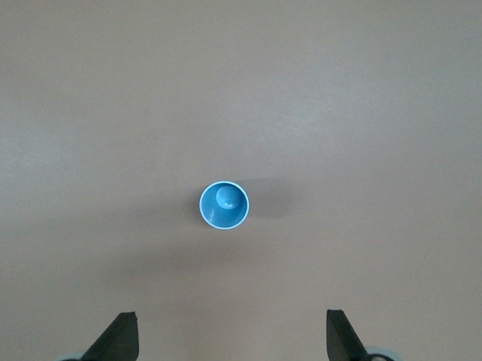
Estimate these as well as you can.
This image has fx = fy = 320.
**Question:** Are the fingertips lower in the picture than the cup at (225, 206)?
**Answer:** Yes.

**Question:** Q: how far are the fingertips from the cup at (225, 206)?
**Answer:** The cup at (225, 206) is 44.5 centimetres away.

